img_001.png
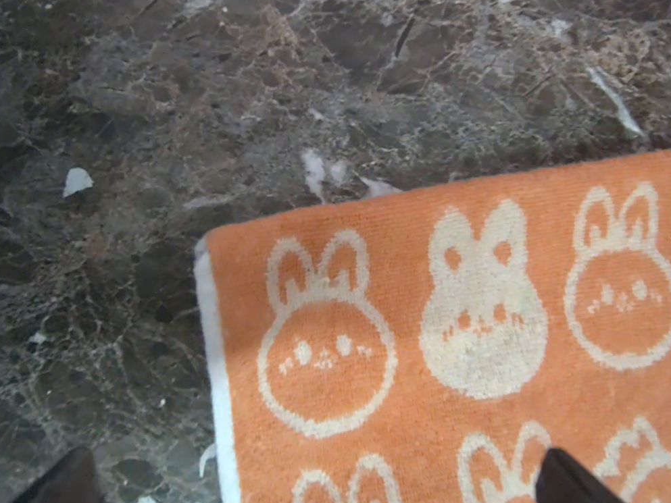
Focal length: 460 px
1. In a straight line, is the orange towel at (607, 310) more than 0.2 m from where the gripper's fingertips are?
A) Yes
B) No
B
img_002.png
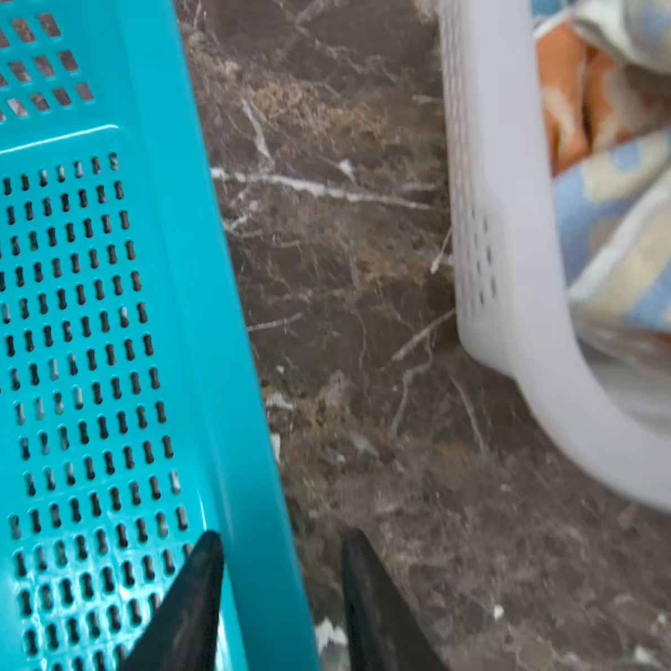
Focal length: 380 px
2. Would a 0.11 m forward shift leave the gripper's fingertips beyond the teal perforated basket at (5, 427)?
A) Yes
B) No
A
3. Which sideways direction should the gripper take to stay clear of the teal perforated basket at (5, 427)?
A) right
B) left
A
